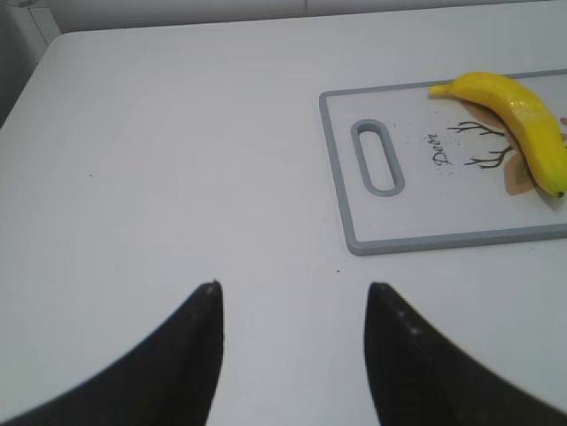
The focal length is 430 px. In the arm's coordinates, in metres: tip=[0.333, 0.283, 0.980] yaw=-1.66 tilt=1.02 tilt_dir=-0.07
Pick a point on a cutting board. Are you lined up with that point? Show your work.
Cutting board: pixel (416, 231)
Going straight down, the gripper lands: below the image
Error right in the image ≈ 0.111 m
Error up in the image ≈ 0.177 m
Image right, in the arm's axes = (cos(yaw), sin(yaw)) = (cos(-1.66), sin(-1.66)) = (-0.089, -0.996)
Image up, in the arm's axes = (-sin(yaw), cos(yaw)) = (0.996, -0.089)
Move = error right × image right + error up × image up = 0.111 × (-0.089, -0.996) + 0.177 × (0.996, -0.089) = (0.166, -0.126) m
New position = tip + move = (0.333, 0.283) + (0.166, -0.126) = (0.499, 0.157) m
Length of the move = √(0.166² + (-0.126)²) = 0.208 m
Lined up (within 0.02 m)? 0.208 ≥ 0.02, so no
